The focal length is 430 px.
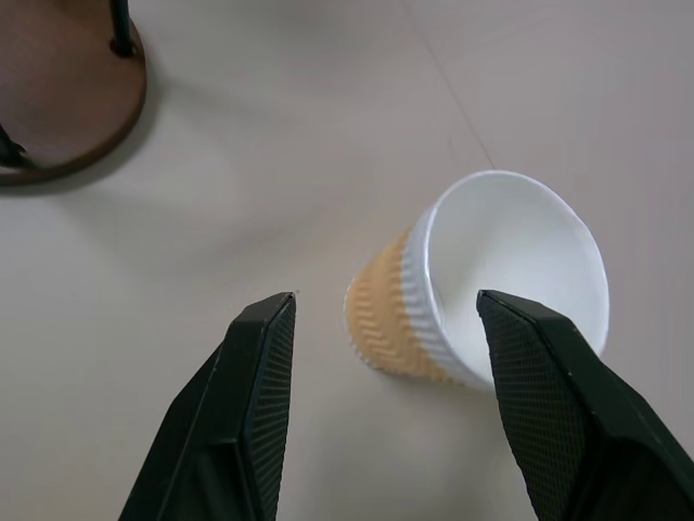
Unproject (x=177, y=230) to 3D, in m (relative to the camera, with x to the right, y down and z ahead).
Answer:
(-0.071, -0.013, 0.186)

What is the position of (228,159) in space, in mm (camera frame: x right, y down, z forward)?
(-54, -48, 203)

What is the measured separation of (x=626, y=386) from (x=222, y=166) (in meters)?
0.18

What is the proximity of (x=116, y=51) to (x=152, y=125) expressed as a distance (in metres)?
0.04

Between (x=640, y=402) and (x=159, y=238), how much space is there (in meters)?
0.17

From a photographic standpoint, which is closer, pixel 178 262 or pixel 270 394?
pixel 270 394

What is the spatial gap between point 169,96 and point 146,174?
41mm

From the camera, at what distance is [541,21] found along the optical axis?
329 mm

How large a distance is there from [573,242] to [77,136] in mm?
199

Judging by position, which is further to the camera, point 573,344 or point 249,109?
point 249,109

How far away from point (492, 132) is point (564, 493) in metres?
0.25

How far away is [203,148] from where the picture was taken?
19.9 centimetres

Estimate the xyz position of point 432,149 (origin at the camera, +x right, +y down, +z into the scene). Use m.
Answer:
(0.054, -0.066, 0.254)

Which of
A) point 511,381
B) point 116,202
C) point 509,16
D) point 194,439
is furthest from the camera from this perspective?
point 509,16

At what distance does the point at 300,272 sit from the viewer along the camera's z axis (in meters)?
0.20

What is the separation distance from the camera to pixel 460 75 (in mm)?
279

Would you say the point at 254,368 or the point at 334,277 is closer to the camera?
the point at 254,368

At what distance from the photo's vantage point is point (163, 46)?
203 millimetres

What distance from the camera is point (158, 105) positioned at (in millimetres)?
196

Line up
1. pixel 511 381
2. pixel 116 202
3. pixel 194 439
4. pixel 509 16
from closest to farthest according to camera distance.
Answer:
pixel 194 439, pixel 511 381, pixel 116 202, pixel 509 16

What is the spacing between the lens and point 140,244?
0.585 feet

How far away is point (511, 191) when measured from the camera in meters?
0.15

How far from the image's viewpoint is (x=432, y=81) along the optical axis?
0.27 m
